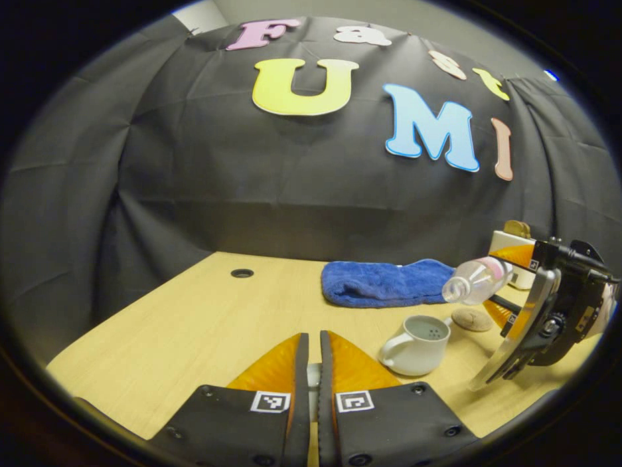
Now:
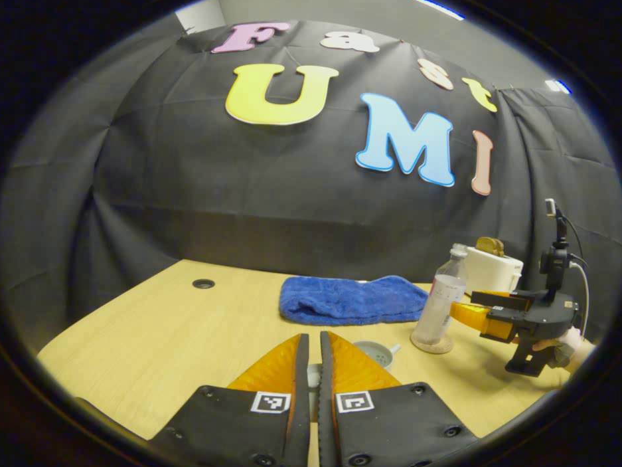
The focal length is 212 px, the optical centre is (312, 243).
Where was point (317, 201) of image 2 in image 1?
[352, 188]
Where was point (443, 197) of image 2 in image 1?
[469, 182]
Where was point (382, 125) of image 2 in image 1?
[406, 114]
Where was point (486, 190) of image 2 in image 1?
[508, 175]
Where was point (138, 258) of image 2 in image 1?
[170, 253]
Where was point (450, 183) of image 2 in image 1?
[475, 169]
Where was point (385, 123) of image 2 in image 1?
[409, 112]
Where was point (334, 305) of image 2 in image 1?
[378, 287]
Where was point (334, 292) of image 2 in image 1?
[375, 275]
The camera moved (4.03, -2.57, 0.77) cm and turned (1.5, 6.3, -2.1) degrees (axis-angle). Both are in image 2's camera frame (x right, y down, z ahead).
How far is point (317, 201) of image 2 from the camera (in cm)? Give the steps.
In image 1: (352, 188)
Lens distortion: too large to triangulate
Depth by eye ≈ 59.6 cm
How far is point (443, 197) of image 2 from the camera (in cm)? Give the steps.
In image 1: (469, 182)
Lens distortion: too large to triangulate
Depth by eye ≈ 63.3 cm
